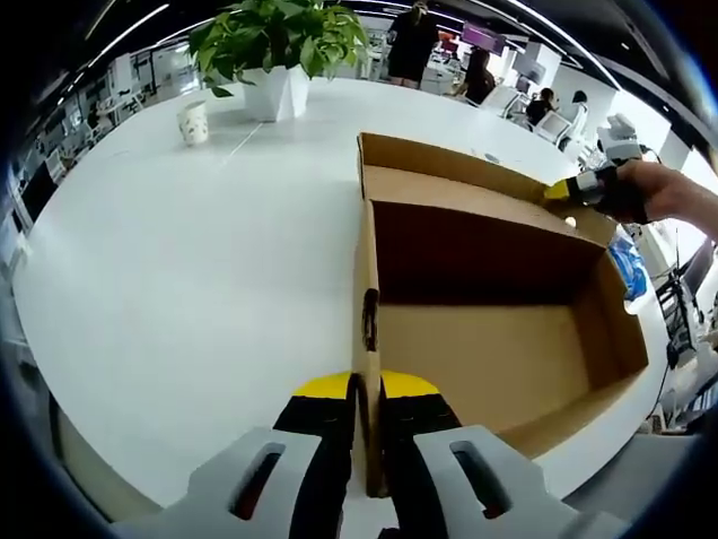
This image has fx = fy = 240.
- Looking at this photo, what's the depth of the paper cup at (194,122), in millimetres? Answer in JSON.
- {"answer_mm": 303}
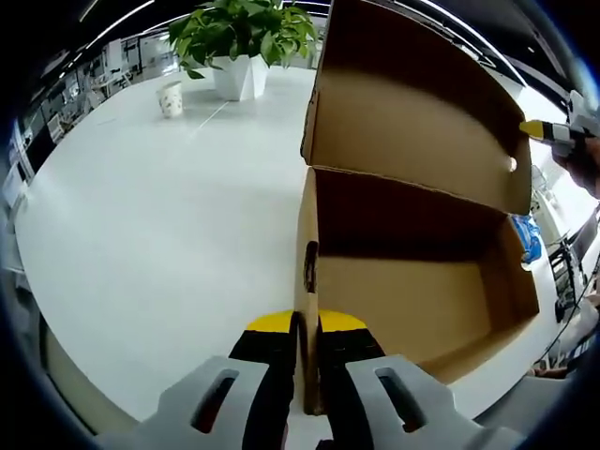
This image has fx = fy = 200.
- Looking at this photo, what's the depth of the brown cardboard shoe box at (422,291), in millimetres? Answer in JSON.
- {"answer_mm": 174}
